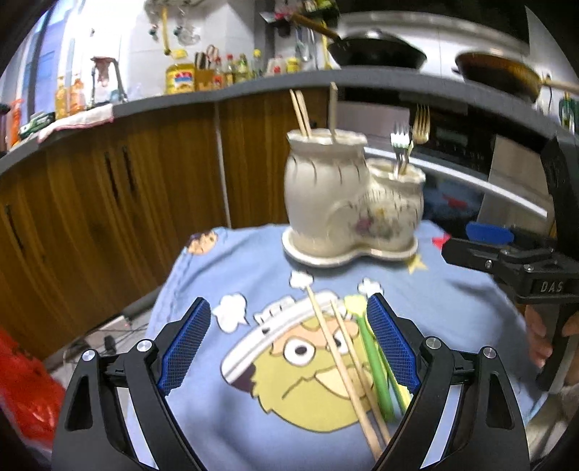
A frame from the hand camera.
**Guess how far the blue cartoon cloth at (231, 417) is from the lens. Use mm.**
It's 120 millimetres away.

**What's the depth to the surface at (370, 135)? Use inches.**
17.3 inches, roughly.

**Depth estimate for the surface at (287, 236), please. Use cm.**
That's 29.0 centimetres.

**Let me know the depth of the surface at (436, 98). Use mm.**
Around 367 millimetres.

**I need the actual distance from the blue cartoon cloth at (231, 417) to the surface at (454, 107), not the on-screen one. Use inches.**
Looks like 25.9 inches.

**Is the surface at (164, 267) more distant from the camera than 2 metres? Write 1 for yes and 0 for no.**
0

